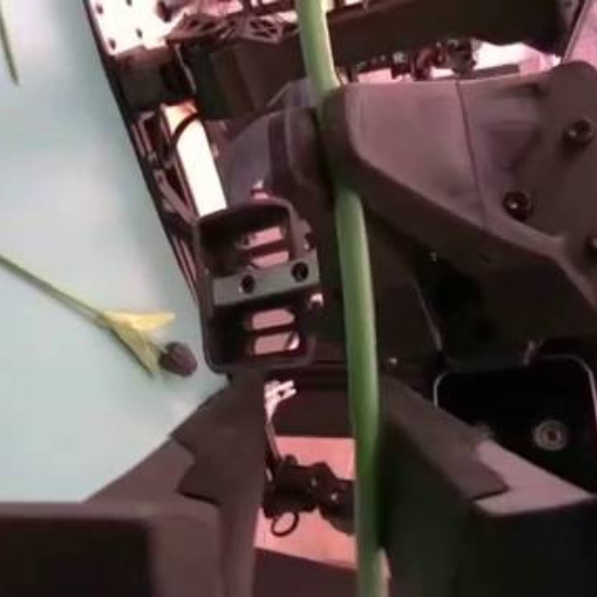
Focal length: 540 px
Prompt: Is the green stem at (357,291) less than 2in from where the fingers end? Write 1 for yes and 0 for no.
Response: 1

